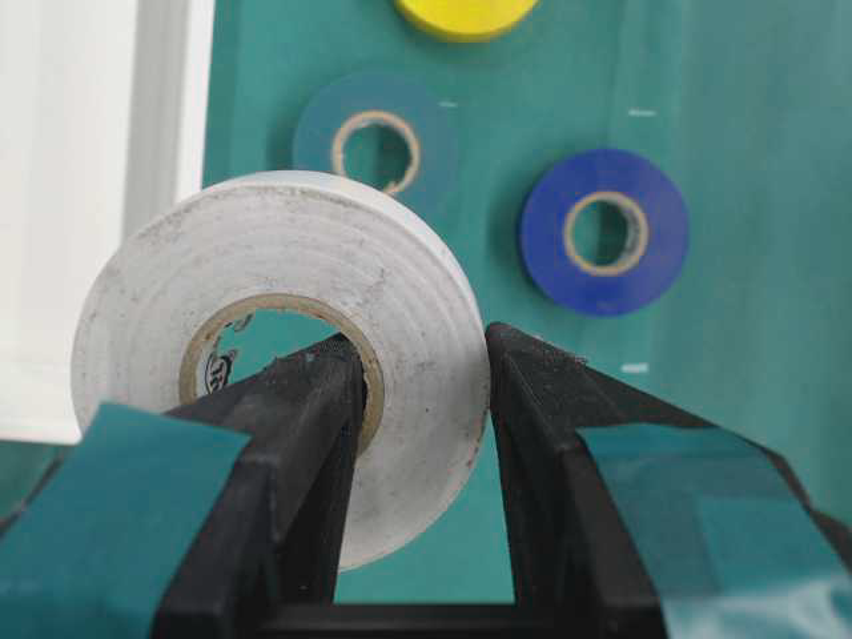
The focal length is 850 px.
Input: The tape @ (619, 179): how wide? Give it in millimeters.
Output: 75 millimeters.
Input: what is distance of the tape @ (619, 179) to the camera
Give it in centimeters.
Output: 37.8 centimeters.
